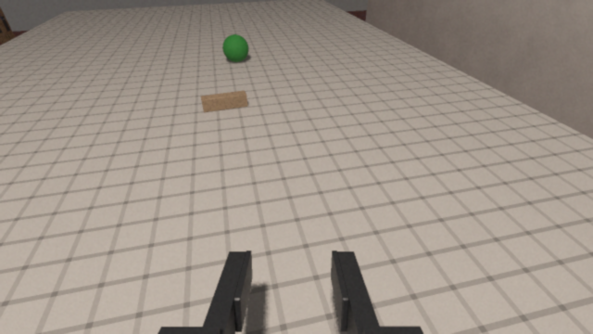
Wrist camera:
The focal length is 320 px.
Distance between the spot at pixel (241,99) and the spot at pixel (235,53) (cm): 16.4
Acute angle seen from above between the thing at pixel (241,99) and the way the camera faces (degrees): 73
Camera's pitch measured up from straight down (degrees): 55
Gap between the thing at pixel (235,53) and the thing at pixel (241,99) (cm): 15.0
